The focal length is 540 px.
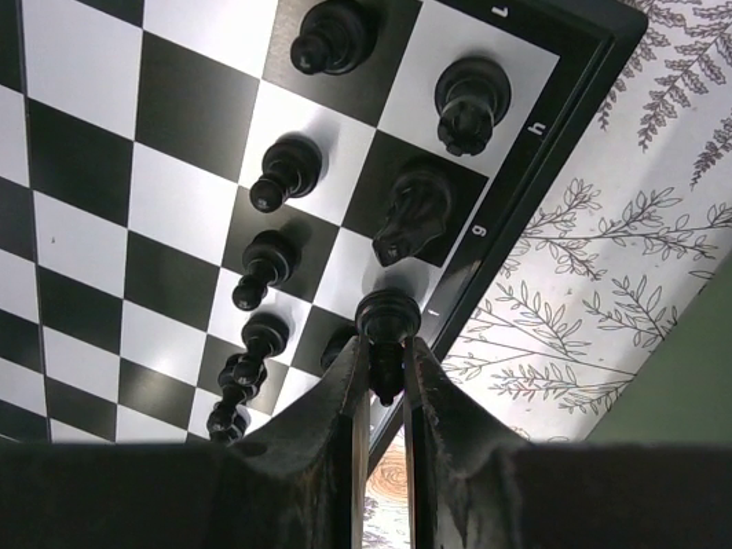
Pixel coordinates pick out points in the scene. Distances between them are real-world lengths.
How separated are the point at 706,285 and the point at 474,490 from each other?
14.9 cm

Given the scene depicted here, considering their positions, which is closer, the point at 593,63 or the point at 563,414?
the point at 593,63

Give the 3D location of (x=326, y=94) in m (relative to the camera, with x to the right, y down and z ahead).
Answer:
(-0.010, -0.045, 0.135)

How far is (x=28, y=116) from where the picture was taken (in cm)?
15.8

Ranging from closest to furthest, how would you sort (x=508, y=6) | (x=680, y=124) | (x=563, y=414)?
(x=508, y=6)
(x=680, y=124)
(x=563, y=414)

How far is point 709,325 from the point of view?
14.9 cm

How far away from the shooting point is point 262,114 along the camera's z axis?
142 mm

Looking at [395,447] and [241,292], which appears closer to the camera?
[241,292]

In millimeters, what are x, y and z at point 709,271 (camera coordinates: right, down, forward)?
(103, -1, 156)

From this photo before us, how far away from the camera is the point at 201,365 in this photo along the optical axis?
204 mm

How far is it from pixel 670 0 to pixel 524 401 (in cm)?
13.8

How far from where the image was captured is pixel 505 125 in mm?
129

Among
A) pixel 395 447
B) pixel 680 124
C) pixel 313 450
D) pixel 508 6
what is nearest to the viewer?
pixel 313 450

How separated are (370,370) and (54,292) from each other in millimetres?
129

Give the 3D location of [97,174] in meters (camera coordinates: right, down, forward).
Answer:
(-0.080, -0.030, 0.164)

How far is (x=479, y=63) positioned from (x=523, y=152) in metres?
0.025

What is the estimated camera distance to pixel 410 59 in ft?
0.413

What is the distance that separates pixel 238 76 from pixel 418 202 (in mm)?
56

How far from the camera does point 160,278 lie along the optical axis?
0.601 feet

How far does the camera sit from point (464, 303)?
0.161 m

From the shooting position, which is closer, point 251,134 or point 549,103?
point 549,103

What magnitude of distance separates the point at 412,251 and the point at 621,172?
0.222ft

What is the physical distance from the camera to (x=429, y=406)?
0.094m
